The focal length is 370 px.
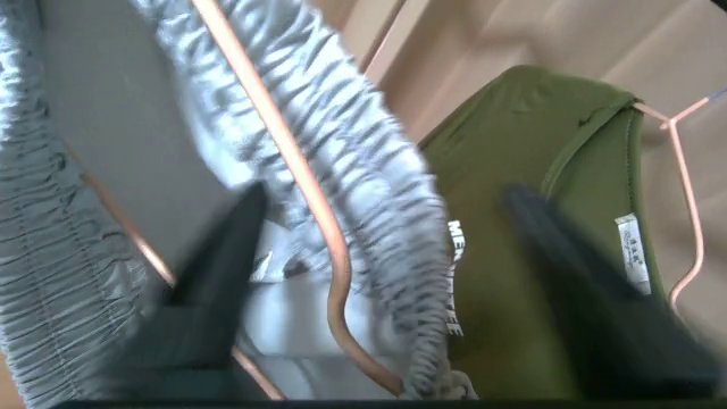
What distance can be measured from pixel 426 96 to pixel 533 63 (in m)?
0.176

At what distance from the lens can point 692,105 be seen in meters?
0.397

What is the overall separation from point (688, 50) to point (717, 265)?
25.8 cm

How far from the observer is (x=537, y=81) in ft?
1.303

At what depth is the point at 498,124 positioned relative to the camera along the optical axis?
0.430 meters

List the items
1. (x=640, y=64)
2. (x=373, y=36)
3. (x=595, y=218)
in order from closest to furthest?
(x=595, y=218) → (x=640, y=64) → (x=373, y=36)

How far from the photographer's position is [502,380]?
330mm

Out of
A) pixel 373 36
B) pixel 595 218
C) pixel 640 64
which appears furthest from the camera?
pixel 373 36

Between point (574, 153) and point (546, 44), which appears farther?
point (546, 44)

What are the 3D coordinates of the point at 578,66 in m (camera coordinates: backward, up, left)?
(-0.451, 0.176, -0.271)

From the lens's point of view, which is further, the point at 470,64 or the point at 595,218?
the point at 470,64

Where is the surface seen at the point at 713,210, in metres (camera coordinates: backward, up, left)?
(-0.428, -0.003, -0.417)

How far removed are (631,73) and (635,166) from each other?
20.9cm

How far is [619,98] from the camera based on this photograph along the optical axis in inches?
11.96

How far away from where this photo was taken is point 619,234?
285 millimetres

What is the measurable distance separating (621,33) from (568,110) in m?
0.160

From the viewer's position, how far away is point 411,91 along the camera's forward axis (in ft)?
2.008

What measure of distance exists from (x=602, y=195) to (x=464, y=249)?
165 millimetres

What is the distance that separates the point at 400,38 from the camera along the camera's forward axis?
1.797 feet

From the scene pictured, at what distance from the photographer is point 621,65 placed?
0.425 meters

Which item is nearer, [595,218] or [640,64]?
[595,218]

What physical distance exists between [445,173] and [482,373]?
25.1 cm

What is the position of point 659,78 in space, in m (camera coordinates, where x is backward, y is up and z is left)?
(-0.407, 0.146, -0.336)
